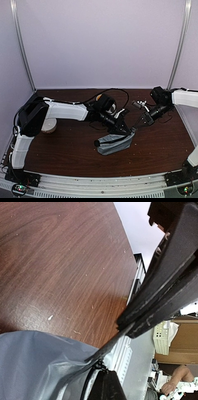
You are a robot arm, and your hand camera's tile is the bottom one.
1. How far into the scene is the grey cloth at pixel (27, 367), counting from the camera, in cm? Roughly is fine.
approximately 8 centimetres
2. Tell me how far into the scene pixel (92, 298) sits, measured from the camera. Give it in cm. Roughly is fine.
approximately 25 centimetres
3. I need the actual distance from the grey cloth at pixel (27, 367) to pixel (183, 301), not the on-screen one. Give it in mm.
approximately 103 millimetres
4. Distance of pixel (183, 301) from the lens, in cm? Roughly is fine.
approximately 6 centimetres
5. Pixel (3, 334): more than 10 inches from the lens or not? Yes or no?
no
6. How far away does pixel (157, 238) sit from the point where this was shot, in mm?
approximately 425 millimetres
